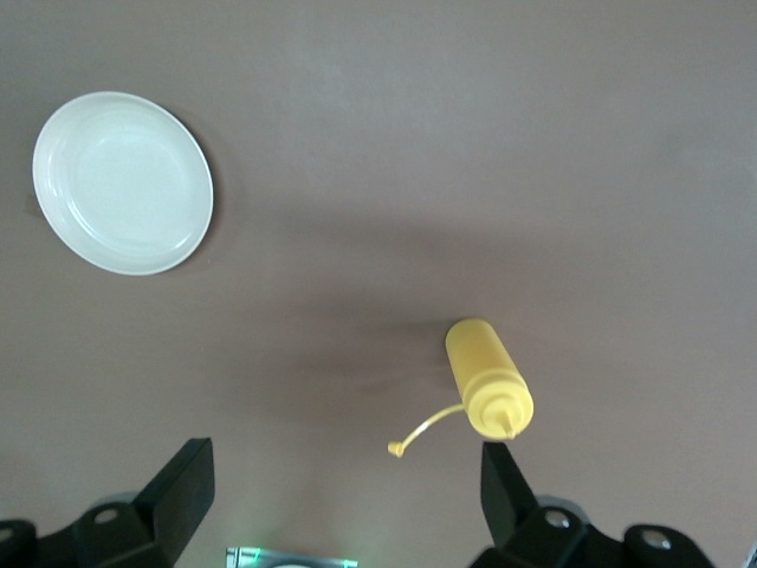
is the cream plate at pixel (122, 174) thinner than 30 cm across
Yes
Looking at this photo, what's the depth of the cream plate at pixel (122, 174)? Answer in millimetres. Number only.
521
